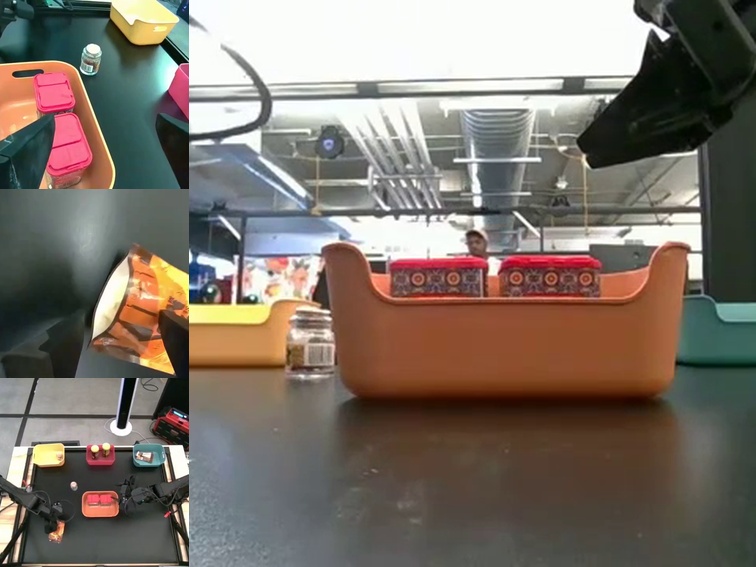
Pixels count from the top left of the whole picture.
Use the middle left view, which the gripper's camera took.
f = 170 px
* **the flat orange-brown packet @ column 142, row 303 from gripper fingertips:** 1.6cm.
